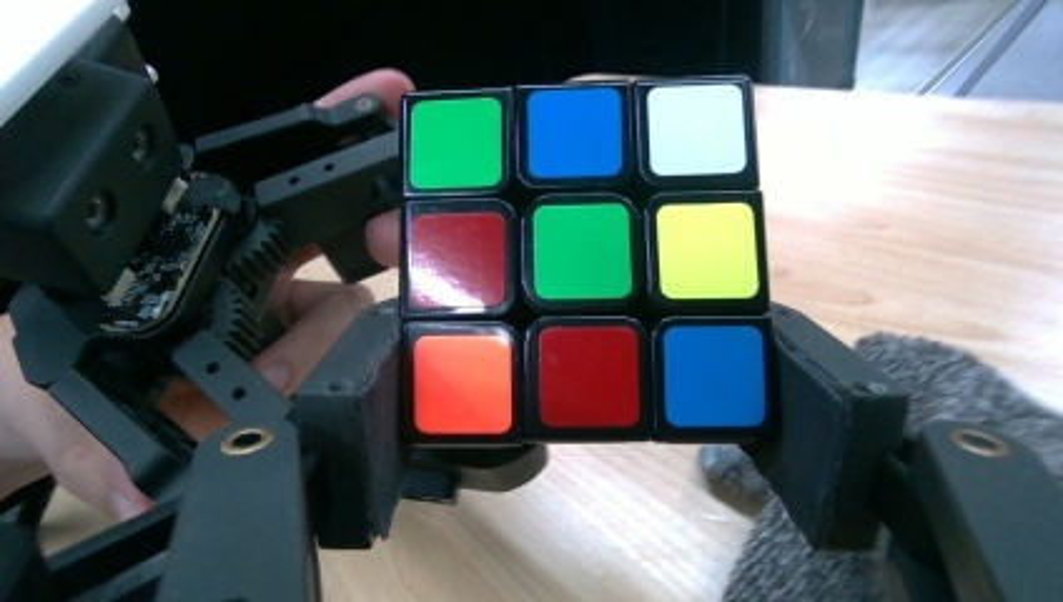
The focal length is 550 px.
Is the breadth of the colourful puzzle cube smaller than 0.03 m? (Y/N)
N
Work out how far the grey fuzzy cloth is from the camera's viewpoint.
About 0.170 m.
